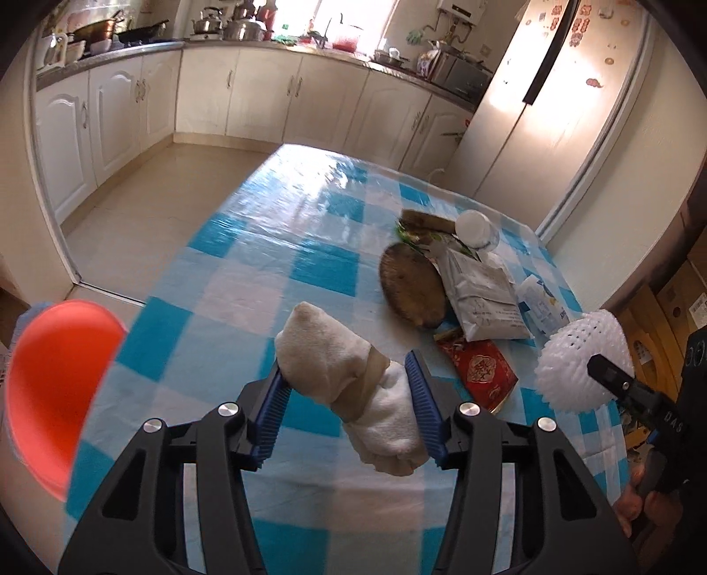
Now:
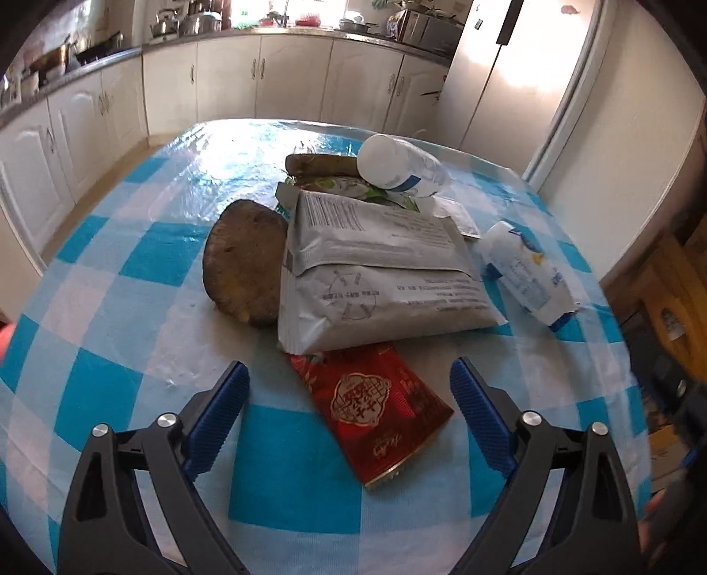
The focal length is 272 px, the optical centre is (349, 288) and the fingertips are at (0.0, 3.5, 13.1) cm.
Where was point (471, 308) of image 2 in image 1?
[521, 326]
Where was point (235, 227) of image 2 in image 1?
[401, 262]
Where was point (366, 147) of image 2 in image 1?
[464, 218]
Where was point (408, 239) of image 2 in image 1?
[492, 284]
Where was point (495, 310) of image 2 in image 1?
[527, 329]
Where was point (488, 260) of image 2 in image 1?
[522, 299]
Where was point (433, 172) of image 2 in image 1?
[496, 238]
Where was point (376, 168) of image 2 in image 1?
[468, 233]
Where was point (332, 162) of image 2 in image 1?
[437, 222]
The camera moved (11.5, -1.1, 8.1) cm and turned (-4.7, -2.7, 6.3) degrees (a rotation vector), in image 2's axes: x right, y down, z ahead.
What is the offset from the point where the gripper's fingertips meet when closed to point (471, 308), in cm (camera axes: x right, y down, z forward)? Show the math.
Match in image 1: (521, 326)
Lens distortion: too large to triangulate
Depth by eye ≈ 14.4 cm
Right of the camera ≈ 7.0 cm
Down from the camera ≈ 1.2 cm
Offset = (right, down, depth) - fingertips = (7.0, 1.2, 14.4) - (0.0, 3.5, 13.1) = (7.0, -2.3, 1.3) cm
Between the fingers? no
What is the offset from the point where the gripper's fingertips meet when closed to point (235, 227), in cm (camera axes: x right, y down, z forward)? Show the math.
Match in image 1: (401, 262)
Lens distortion: small
With the camera's turn undone = (401, 262) rotated by (4.7, 2.7, -6.3) degrees = (411, 232)
Disparity in x = 411 - 235 = 176 px
Pixels from centre = 411 - 349 = 62 px
Depth = (focal length · move right - pixels from centre · move ahead) / disparity = (272 · 11.5 - 62 · 8.1) / 176 = (3128 - 502.2) / 176 = 2625.8 / 176 = 14.9 cm
Right of the camera ≈ -6.8 cm
Down from the camera ≈ -3.6 cm
Offset = (right, down, depth) - fingertips = (-6.8, -3.6, 14.9) - (0.0, 3.5, 13.1) = (-6.8, -7.1, 1.8) cm
Between the fingers? no
